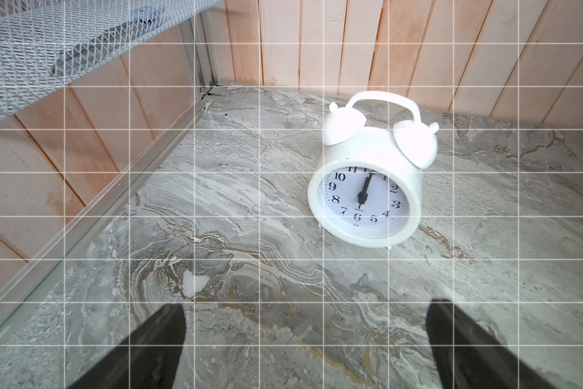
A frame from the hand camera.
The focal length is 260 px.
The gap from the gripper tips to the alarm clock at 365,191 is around 4.4 inches.
